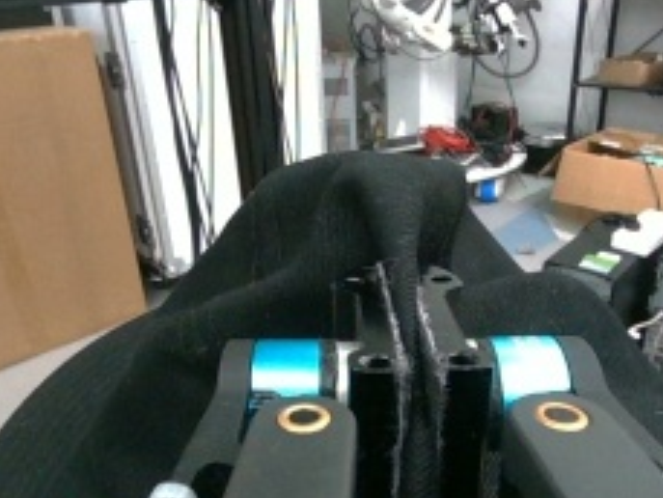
is point [111, 305] closer than 1 metre to the camera
True or false?
false
Say whether point [600, 88] sits closer to the lens than point [618, 293] does. True or false?
false
I need to know which of point [366, 59] and point [68, 18] is farther from the camera.
Looking at point [366, 59] and point [68, 18], the one further back is point [366, 59].
Guess how far point [458, 450] is from the lens. (in metres)
In this image, the depth of point [458, 450] is roughly 0.08 metres.
Tell me how far into the scene point [641, 76] sits, measured from the camera. (in metres)
Point [641, 76] has a depth from the camera of 2.72 metres.
What distance is there between point [68, 18] and point [641, 76] in metres?
A string stretched from point [68, 18] to point [641, 76] would measure 2.26 metres.
Could you tell me how far apart point [600, 88] and point [111, 305] really are in metres?
The straight-line distance between point [600, 88] and point [111, 305] is 2.33 metres.
